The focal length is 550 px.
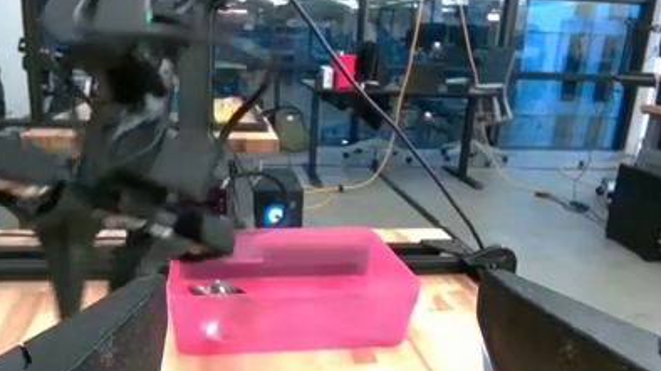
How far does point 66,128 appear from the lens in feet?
5.423

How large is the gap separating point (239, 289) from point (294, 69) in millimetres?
3893

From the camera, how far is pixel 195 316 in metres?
0.503

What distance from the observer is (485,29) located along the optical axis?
15.350ft

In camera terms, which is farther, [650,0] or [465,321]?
[650,0]

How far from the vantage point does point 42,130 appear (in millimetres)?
1620

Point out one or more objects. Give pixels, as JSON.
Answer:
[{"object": "pink bin", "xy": [291, 292]}]

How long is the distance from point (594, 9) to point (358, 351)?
16.973 feet

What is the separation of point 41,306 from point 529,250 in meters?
3.066

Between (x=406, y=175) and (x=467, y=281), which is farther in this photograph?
(x=406, y=175)

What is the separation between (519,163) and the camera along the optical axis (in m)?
5.141

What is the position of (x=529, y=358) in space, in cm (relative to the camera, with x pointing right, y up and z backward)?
(3.4, -3.0, -9.7)

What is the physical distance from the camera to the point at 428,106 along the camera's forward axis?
4688mm

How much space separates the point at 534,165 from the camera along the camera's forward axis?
516.4 centimetres

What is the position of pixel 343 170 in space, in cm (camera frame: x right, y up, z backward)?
(9.4, 12.4, -465.1)

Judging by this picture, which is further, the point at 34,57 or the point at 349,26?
the point at 349,26

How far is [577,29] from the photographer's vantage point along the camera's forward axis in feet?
16.175

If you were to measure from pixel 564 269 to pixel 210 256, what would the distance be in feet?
9.692
